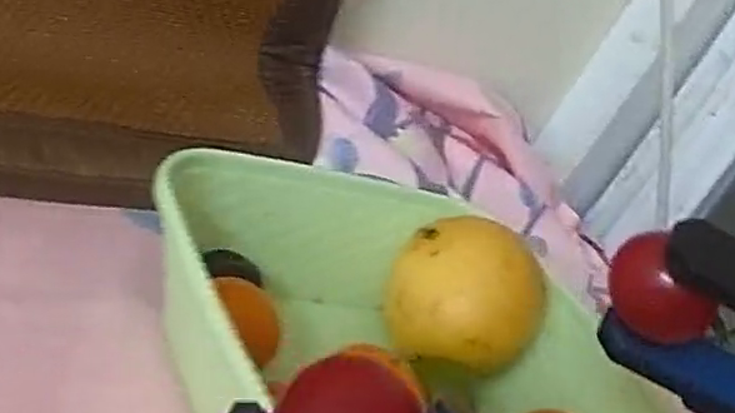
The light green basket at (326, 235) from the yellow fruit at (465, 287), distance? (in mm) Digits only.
59
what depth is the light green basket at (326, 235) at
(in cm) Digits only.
36.3
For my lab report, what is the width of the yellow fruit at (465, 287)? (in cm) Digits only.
5.9
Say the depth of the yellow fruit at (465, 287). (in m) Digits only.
0.340
